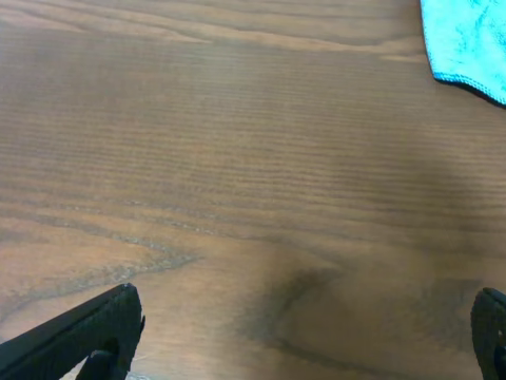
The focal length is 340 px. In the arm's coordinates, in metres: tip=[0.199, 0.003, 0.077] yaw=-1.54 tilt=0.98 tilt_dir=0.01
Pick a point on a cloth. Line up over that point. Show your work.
Cloth: at (497, 52)
Going straight down, the gripper lands at: (296, 351)
Error right in the image ≈ 0.157 m
Error up in the image ≈ 0.218 m
Image right, in the arm's axes = (cos(yaw), sin(yaw)) = (cos(-1.54), sin(-1.54)) = (0.031, -1.000)
Image up, in the arm's axes = (-sin(yaw), cos(yaw)) = (1.000, 0.031)
Move = error right · image right + error up · image up = 0.157 · (0.031, -1.000) + 0.218 · (1.000, 0.031) = (0.223, -0.150) m
Target = tip + move = (0.199, 0.003) + (0.223, -0.150) = (0.422, -0.147) m
Length of the move = √(0.223² + (-0.150)²) = 0.269 m
Lined up already (within 0.02 m)? 0.269 ≥ 0.02, so no
